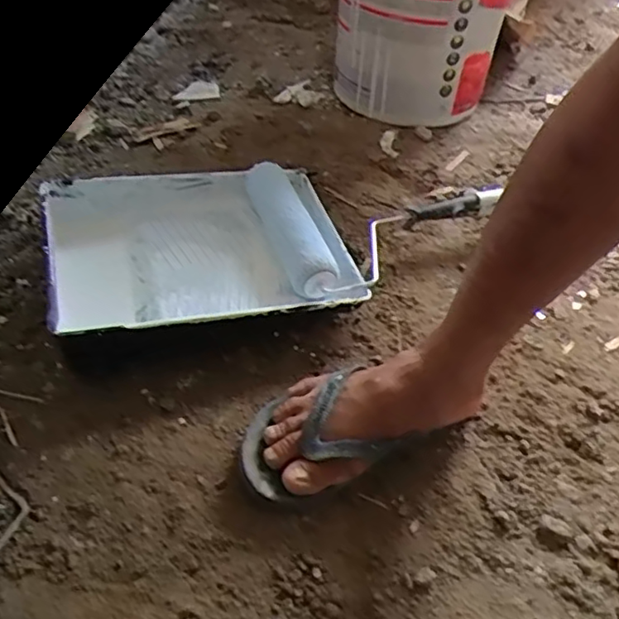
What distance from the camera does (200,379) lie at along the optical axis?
0.695 metres

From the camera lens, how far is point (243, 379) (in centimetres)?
69.7

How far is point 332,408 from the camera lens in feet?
1.992

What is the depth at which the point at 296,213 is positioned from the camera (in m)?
0.788

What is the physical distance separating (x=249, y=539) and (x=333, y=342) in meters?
0.256

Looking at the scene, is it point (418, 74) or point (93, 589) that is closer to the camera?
point (93, 589)

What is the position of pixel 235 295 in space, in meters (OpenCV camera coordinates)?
(-0.087, -0.017, 0.731)

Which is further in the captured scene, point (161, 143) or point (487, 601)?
point (161, 143)

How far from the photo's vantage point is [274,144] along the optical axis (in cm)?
99.2

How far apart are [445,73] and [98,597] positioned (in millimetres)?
885

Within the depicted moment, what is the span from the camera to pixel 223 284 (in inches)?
29.31

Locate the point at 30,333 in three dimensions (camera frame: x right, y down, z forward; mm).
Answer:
(-327, 28, 733)

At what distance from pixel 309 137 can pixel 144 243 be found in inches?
14.89

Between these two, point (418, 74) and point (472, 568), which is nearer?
point (472, 568)

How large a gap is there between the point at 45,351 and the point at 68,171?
34.9 cm

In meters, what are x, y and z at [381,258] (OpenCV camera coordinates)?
(0.096, -0.068, 0.832)

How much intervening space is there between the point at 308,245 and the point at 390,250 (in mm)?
161

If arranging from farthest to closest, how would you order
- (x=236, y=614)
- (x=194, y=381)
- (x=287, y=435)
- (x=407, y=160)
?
(x=407, y=160) > (x=194, y=381) > (x=287, y=435) > (x=236, y=614)

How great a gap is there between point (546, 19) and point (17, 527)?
1442mm

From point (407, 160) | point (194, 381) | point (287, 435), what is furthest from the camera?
point (407, 160)

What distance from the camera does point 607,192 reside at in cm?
42.3

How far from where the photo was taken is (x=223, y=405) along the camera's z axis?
670 millimetres

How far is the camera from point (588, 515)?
1.960 feet
